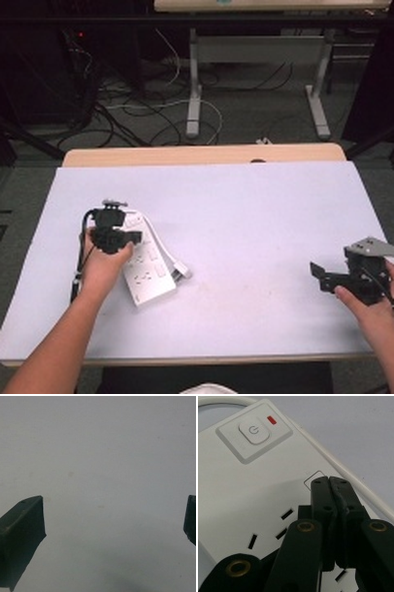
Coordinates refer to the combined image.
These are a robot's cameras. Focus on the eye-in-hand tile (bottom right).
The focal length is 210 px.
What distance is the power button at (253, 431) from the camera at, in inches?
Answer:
5.1 inches
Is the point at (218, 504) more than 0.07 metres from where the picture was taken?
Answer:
Yes
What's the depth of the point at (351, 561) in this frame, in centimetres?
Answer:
7.9 centimetres
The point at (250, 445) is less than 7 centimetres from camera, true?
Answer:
No
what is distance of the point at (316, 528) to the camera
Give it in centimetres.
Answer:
7.2 centimetres
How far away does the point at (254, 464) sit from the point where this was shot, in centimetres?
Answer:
12.7 centimetres
